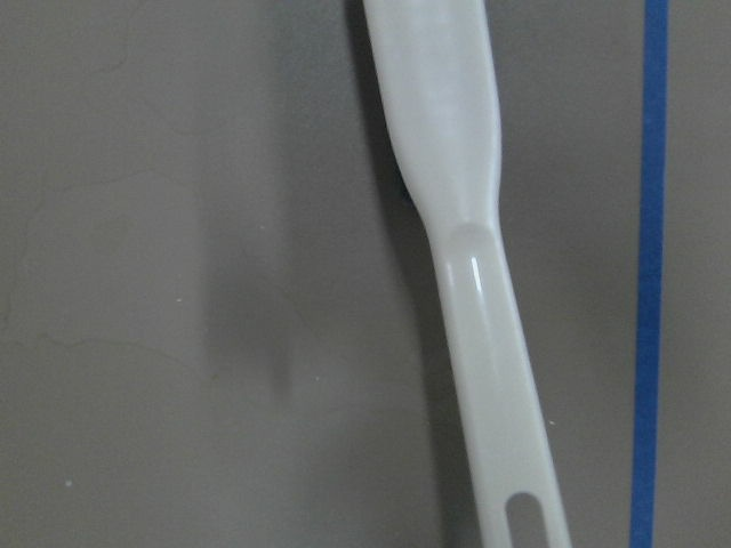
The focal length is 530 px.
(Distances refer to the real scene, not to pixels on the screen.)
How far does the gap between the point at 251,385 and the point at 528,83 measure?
0.586ft

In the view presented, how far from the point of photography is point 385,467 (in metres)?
0.235

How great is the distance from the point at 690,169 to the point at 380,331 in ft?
0.495

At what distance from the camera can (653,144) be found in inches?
8.93

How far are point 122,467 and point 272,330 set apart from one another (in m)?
0.093

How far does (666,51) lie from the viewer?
0.739 feet

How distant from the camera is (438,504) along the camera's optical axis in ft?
0.770

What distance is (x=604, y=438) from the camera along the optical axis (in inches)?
9.13

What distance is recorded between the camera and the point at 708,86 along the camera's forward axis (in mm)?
225

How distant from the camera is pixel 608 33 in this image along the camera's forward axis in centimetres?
22.6

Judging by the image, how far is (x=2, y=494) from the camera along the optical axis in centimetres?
24.1

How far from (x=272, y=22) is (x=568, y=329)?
0.185 metres

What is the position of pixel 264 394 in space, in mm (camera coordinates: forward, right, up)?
(236, -46, -55)

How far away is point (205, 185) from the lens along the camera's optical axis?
233mm

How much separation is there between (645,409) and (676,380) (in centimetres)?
1.8

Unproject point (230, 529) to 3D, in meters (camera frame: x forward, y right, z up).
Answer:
(0.238, -0.062, -0.116)

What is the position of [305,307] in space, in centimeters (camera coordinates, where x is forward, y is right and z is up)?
(23.3, -2.7, -1.6)

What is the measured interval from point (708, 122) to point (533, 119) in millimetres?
75
